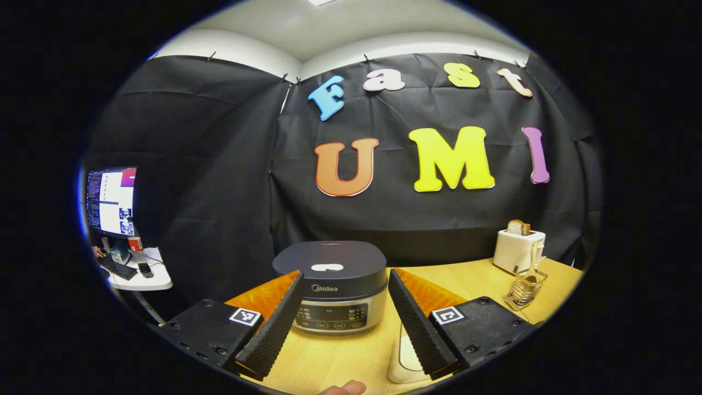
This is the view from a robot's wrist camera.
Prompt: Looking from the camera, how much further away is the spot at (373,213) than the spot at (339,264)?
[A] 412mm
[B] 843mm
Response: [A]

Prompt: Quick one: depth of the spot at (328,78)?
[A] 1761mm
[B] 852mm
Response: [B]

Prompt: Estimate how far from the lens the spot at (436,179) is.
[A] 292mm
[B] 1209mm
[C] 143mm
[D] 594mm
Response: [D]

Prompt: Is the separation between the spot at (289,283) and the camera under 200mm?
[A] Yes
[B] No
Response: [A]

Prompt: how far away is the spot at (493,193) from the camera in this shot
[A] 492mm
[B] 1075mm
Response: [A]

